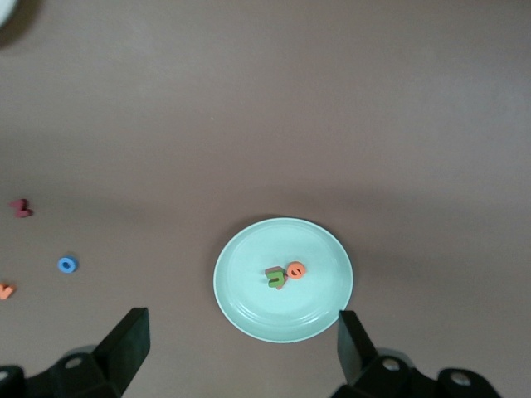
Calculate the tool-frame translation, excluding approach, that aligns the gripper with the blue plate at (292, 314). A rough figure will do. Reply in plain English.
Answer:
In the end effector's frame, pointing the fingers straight at the blue plate at (292, 314) calls for a shift of 0.05 m right and 0.15 m down.
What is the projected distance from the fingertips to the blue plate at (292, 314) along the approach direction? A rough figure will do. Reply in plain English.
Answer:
Projected onto the approach axis, the distance from the fingertips to the blue plate at (292, 314) comes to 0.32 m.
